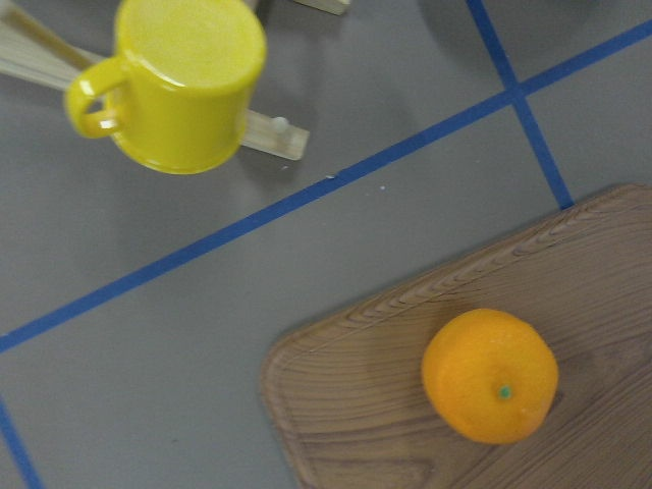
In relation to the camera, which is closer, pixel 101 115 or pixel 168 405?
pixel 101 115

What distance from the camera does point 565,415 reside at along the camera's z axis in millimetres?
311

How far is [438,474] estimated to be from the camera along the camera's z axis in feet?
1.018

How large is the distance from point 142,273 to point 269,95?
0.145 metres

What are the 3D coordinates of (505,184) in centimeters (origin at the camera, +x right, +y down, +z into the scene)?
(12.1, -4.2, 31.9)

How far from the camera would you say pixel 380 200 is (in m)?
0.317

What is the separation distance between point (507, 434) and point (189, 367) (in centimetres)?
20.0

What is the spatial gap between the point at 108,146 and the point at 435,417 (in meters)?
0.279

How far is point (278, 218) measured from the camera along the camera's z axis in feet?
1.035

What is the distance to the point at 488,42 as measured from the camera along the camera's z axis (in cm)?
31.6

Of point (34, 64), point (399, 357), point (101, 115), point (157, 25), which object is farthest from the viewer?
point (399, 357)

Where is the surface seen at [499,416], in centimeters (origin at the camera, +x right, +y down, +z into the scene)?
(9.2, 9.0, 25.1)

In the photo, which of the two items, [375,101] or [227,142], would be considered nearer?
[227,142]

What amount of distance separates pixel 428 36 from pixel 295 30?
88 millimetres

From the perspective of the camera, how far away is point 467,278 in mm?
306

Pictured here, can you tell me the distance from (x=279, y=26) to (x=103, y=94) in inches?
5.66

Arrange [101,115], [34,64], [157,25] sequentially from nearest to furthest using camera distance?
1. [157,25]
2. [101,115]
3. [34,64]

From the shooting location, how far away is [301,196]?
1.036 ft

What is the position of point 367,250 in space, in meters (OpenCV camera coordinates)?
(0.028, 0.002, 0.318)

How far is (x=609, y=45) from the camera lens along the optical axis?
318 mm

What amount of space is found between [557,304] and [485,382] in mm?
93

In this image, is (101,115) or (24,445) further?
(24,445)

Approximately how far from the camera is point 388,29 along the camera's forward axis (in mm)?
314
